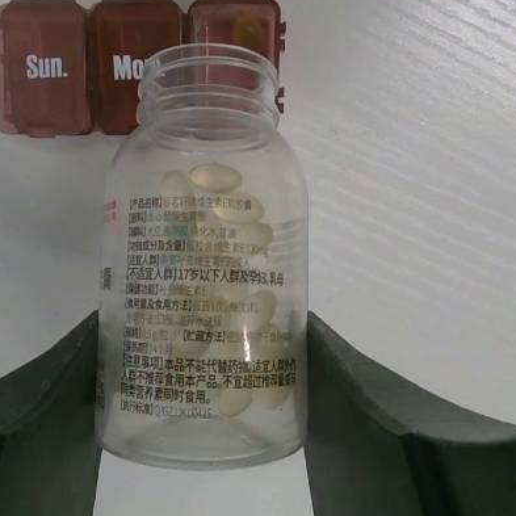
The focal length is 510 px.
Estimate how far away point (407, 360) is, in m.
0.196
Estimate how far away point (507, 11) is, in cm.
15.8
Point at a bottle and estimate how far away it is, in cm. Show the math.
Position in the image: (204, 311)
Edge pixels: (201, 43), (201, 468)
Size in the image = 468 − 43 = 425 px
True size ≈ 9.3 cm
Distance = focal length × true size / size in the image = 510 × 9.3 / 425 = 11.2 cm
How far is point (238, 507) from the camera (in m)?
0.225
